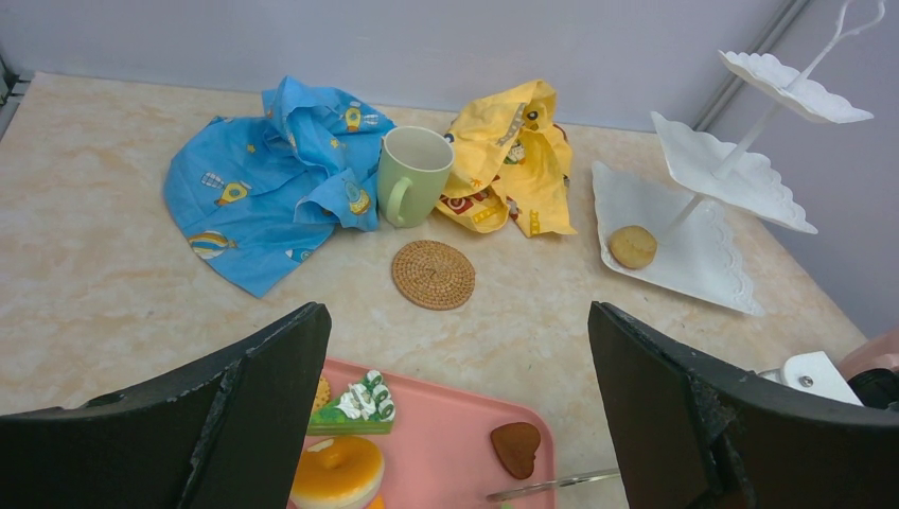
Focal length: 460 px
Would the pink plastic tray at column 444, row 471 come within reach after the fingertips travel 20 cm straight toward it? (yes/no)
no

Assuming the round woven brown coaster at column 432, row 269 stays put, should the brown heart cookie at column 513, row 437 be carried down or up in the picture to reach it?
up

Name the horizontal direction in the image that the round woven brown coaster at column 432, row 269 should be moved to align with the gripper.
right

In the photo, does the brown heart cookie need to be moved right or left to come in line with the stationary gripper?
left

